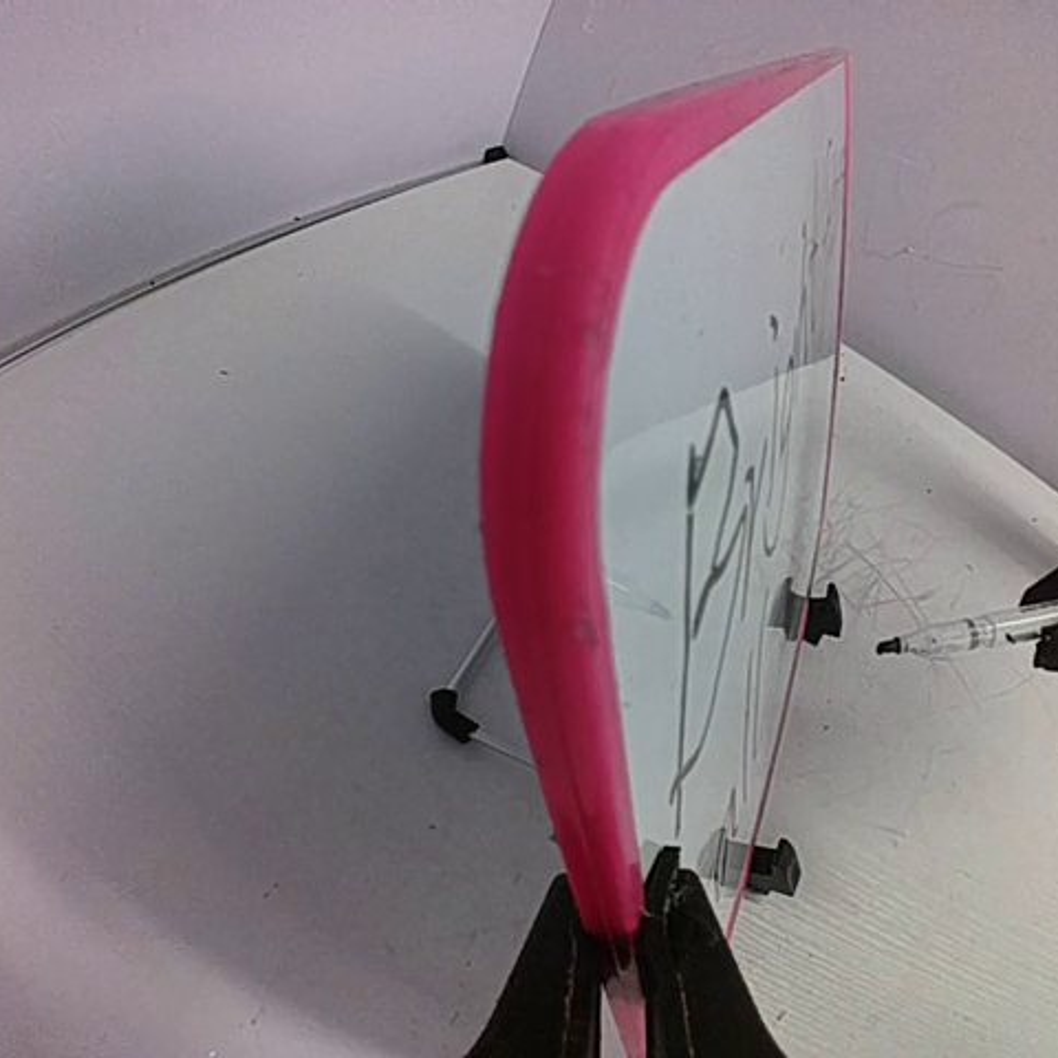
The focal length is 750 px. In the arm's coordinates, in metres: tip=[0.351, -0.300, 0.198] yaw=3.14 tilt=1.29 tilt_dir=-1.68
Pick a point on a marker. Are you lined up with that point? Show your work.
Marker: pixel (1026, 622)
Spot straight below the gripper: (452, 1038)
Offset right in the picture ≈ 0.121 m
Offset up in the picture ≈ 0.085 m
Picture right, in the arm's axes = (cos(yaw), sin(yaw)) = (cos(3.14), sin(3.14)) = (-1.000, 0.002)
Picture up, in the arm's axes = (-sin(yaw), cos(yaw)) = (-0.002, -1.000)
Move = offset right × picture right + offset up × picture up = 0.121 × (-1.000, 0.002) + 0.085 × (-0.002, -1.000) = (-0.121, -0.085) m
Goal = tip + move = (0.351, -0.300) + (-0.121, -0.085) = (0.230, -0.385) m
Length of the move = √((-0.121)² + (-0.085)²) = 0.148 m
Lined up (within 0.02 m)? 0.148 ≥ 0.02, so no
